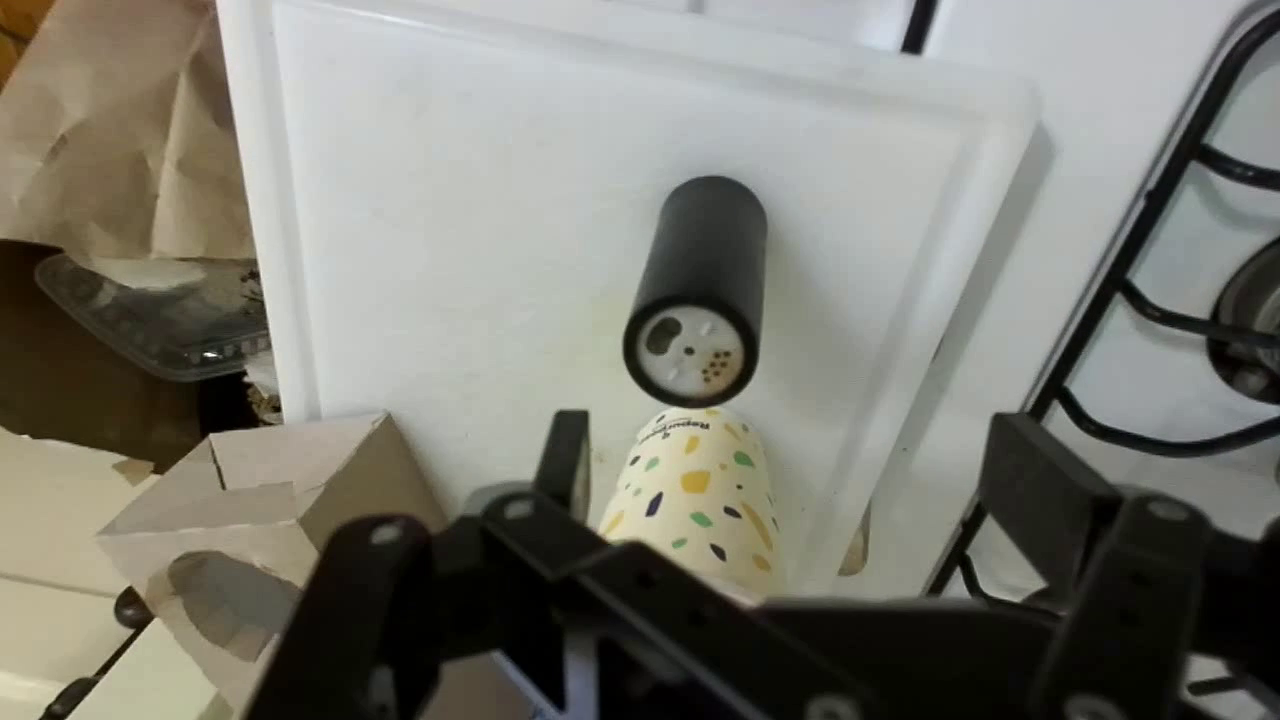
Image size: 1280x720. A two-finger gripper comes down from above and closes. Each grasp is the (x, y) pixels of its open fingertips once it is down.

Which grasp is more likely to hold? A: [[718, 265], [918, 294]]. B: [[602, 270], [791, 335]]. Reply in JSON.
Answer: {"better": "B", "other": "finger_hits_object"}

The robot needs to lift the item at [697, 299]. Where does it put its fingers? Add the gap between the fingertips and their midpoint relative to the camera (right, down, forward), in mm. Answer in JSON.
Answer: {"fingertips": [[603, 284], [792, 318]], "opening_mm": 59, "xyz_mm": [16, -19, 227]}

